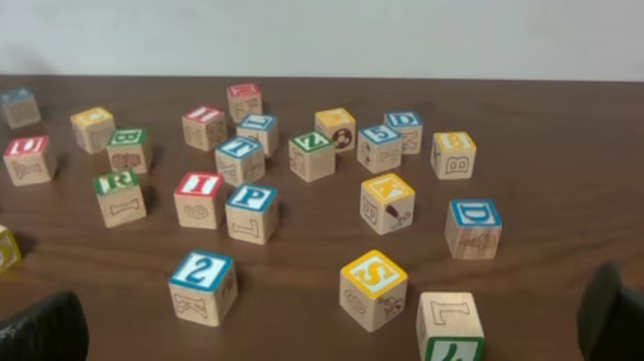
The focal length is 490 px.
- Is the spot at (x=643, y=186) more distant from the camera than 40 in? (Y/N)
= N
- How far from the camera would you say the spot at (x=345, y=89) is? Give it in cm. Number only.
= 57.9
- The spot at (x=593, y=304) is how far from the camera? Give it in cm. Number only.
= 9.2
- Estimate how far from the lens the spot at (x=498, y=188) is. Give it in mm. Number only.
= 409
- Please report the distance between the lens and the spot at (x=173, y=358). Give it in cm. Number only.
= 28.1
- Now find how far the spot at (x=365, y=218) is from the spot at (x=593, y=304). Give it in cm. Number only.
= 28.2
